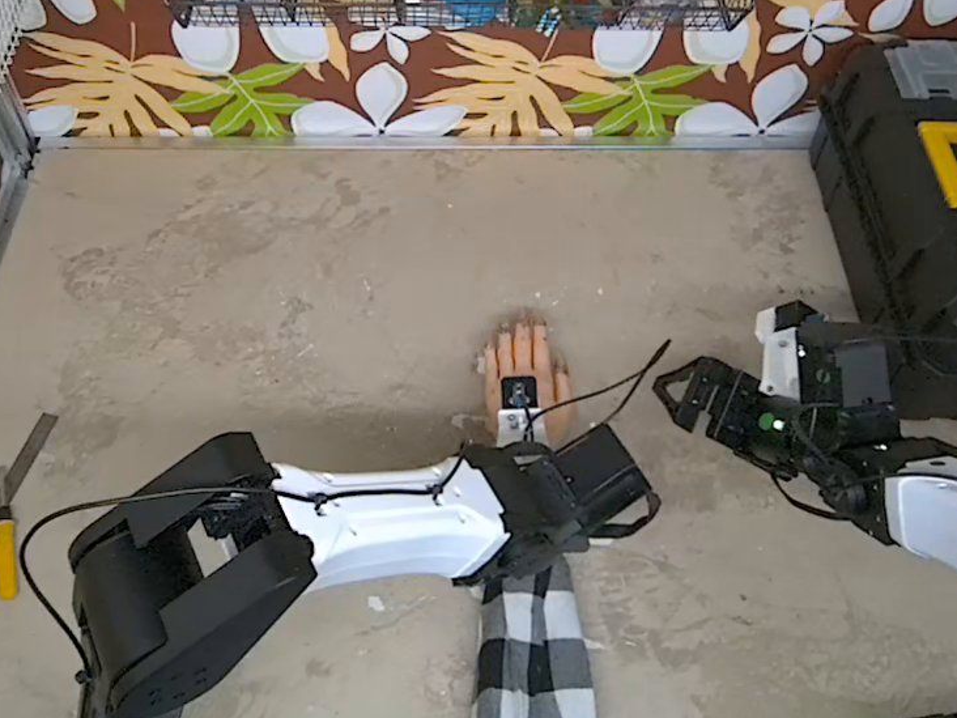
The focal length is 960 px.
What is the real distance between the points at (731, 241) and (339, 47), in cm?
52.4
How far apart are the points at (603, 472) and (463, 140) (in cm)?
66.3
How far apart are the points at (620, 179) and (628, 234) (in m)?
0.09
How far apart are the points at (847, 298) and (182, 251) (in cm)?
76.7
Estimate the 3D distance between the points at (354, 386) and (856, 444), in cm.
50.1
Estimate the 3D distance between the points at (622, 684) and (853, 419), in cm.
31.3
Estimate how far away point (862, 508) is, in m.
0.68
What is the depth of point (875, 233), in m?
1.00
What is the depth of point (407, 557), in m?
0.57
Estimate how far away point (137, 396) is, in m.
1.00
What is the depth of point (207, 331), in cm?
105.6
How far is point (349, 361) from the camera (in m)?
1.04
